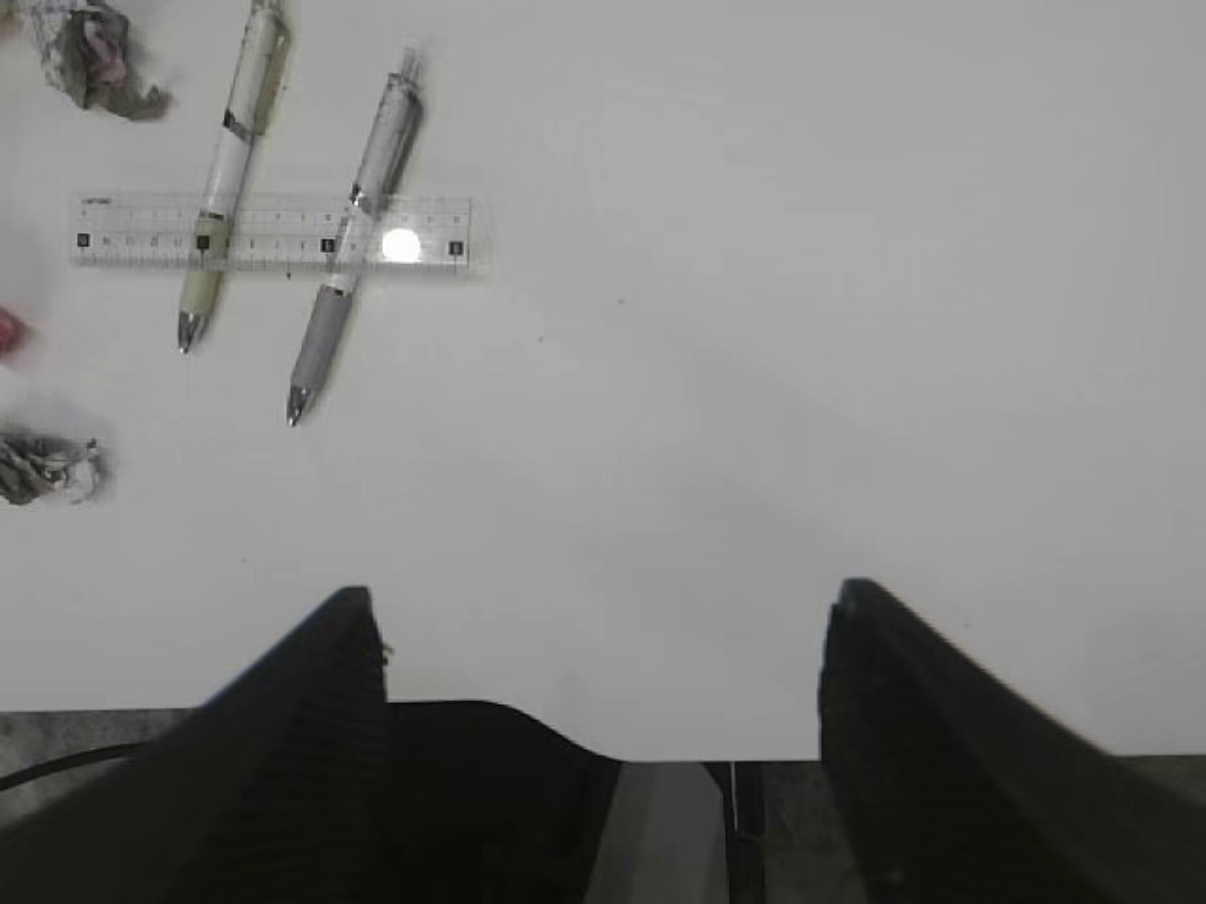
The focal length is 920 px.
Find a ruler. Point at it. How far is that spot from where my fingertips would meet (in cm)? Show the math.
Where the fingertips would meet: pixel (597, 609), depth ≈ 12.1 cm
Ruler: pixel (132, 230), depth ≈ 36.3 cm
Forward = object depth - fingertip depth = 36.3 - 12.1 = 24.2 cm
Right of the fingertips ≈ -18.3 cm
Down from the fingertips ≈ -9.8 cm
Distance = √(forward² + right² + down²) = √(24.2² + (-18.3)² + (-9.8)²) = 31.9 cm
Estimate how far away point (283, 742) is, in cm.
8.5
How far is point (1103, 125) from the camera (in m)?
0.320
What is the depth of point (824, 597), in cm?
33.7
